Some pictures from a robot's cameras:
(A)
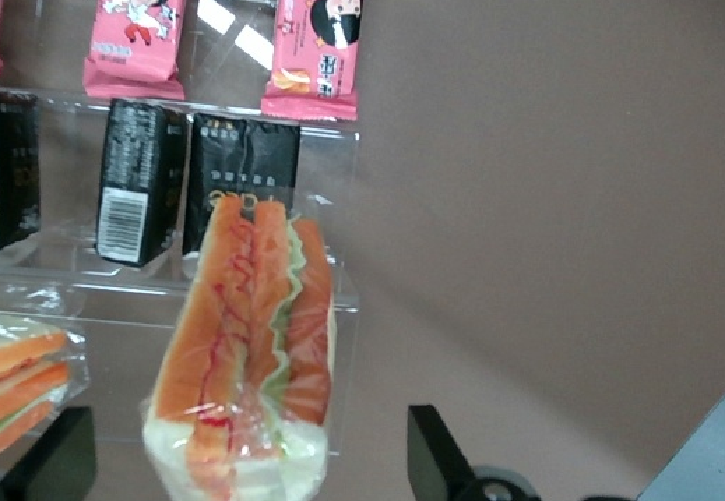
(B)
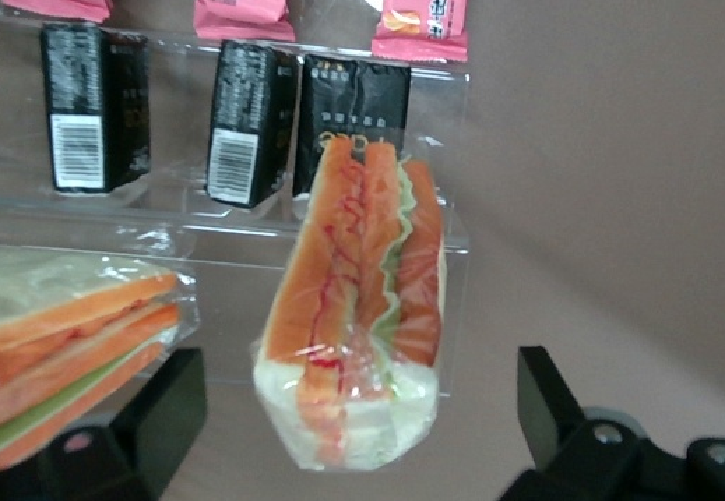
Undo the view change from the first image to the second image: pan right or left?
right
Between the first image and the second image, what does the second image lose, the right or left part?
right
